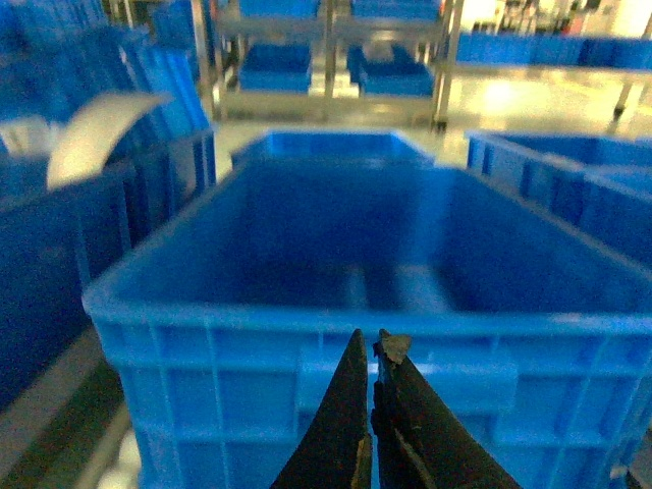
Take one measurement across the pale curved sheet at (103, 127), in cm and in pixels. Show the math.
True size ≈ 17.0 cm
Endpoints: (46, 183), (140, 92)
Apparent size = √((140 − 46)² + (183 − 92)²) = 131 px
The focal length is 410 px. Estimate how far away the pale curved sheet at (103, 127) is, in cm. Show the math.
Depth = focal length × true size ÷ apparent size = 410 × 17.0 ÷ 131 = 53.2 cm
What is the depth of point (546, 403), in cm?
21.7
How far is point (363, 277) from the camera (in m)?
0.597
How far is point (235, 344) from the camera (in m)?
0.196
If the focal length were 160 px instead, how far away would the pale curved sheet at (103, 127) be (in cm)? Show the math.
Depth = focal length × true size ÷ apparent size = 160 × 17.0 ÷ 131 = 20.8 cm
